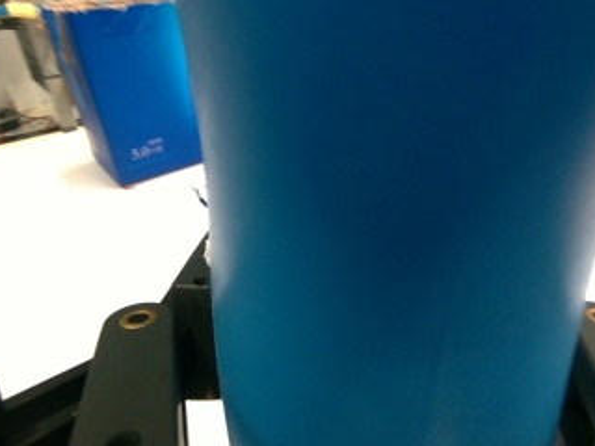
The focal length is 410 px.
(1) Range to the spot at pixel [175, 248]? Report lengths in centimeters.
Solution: Roughly 33.0cm
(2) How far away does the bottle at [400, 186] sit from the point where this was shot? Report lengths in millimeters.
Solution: Roughly 39mm
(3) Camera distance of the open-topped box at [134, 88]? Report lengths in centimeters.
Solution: Roughly 39.4cm
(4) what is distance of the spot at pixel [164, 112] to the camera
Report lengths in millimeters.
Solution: Roughly 419mm
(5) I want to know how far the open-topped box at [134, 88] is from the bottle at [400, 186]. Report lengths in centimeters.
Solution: Roughly 41.2cm
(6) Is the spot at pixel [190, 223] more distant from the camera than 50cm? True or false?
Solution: False
